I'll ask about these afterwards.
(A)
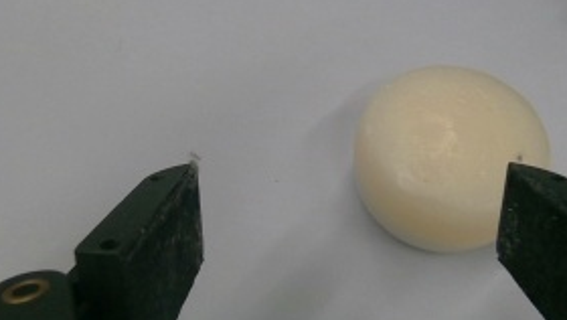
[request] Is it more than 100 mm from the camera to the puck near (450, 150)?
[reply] Yes
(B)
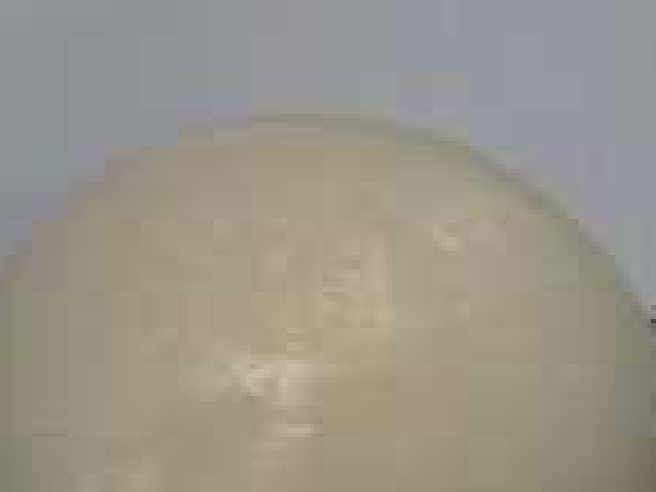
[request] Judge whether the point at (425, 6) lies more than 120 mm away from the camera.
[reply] Yes
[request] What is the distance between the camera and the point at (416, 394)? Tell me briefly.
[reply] The depth is 75 mm.
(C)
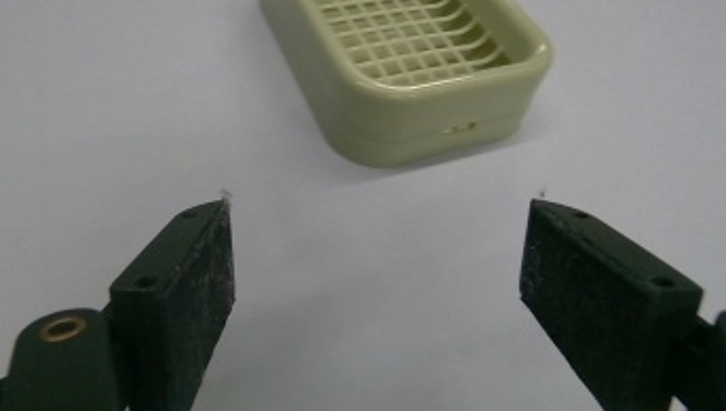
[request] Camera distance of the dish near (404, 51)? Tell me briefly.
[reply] 192 mm or so.
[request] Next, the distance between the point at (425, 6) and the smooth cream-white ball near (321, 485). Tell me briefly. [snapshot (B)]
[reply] I get 189 mm.
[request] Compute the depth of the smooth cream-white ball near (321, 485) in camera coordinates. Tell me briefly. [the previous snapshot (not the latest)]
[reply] Roughly 72 mm.
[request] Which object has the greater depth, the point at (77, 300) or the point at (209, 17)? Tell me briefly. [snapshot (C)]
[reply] The point at (209, 17), it's more distant.
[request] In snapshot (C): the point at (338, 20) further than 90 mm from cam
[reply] Yes
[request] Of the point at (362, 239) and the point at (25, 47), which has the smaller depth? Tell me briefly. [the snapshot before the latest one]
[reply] The point at (362, 239) is closer.
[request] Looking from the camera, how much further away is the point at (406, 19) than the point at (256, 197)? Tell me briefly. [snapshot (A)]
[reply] Depth difference is 51 mm.
